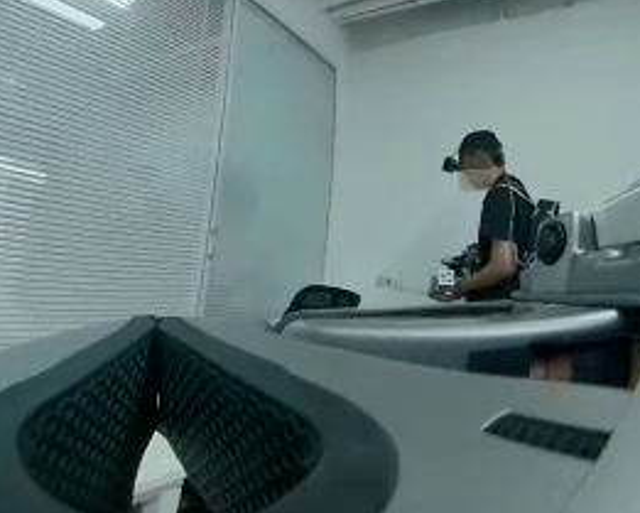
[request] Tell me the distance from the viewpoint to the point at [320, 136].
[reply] about 224.8 cm
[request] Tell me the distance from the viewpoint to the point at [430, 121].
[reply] about 230.2 cm
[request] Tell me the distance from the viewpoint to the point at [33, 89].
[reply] about 74.5 cm
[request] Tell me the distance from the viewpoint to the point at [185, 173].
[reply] about 133.1 cm
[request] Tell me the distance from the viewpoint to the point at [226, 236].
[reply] about 159.5 cm
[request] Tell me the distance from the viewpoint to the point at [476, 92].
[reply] about 222.0 cm
